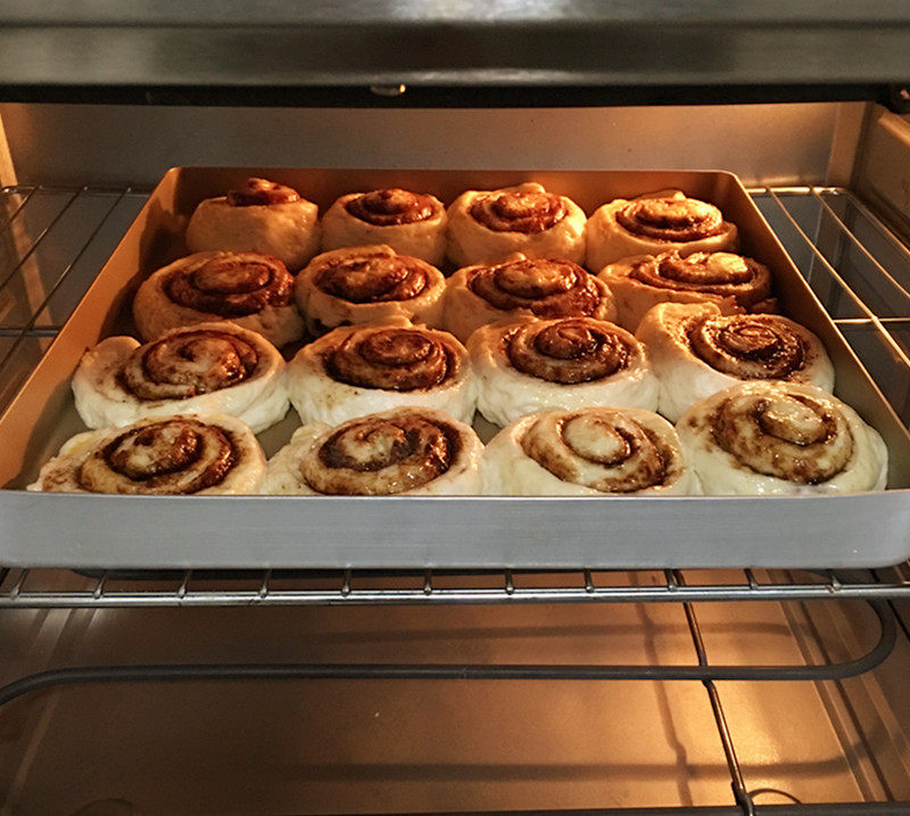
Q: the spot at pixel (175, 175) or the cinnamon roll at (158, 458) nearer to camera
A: the cinnamon roll at (158, 458)
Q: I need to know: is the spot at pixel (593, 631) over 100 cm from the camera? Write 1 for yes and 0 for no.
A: 0
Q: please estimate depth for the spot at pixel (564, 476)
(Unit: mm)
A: 437 mm
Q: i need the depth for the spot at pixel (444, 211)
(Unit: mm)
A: 585 mm
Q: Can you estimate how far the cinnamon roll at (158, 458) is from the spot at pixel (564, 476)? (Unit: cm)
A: 12 cm
